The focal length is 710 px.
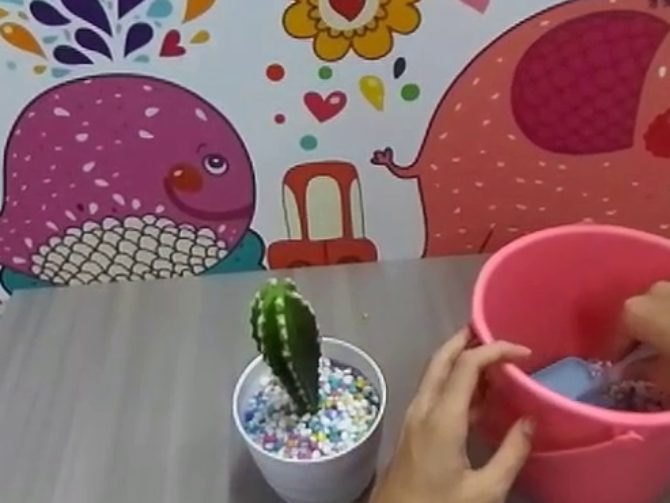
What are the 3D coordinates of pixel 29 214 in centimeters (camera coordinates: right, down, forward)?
(-37.0, -4.5, 84.1)

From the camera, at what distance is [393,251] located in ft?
2.893

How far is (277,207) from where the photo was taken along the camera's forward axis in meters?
0.839

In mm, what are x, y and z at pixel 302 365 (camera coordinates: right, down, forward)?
(-26, 88, 547)

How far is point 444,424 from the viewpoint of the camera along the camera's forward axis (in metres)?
0.497

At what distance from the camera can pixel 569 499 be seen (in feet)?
1.960

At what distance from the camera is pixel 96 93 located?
0.744 meters

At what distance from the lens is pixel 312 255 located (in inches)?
34.83

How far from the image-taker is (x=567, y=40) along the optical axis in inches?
28.21

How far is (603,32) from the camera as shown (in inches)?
27.90

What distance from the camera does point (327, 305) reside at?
0.845 metres

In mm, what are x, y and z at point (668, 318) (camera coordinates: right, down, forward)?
(240, 48, 521)
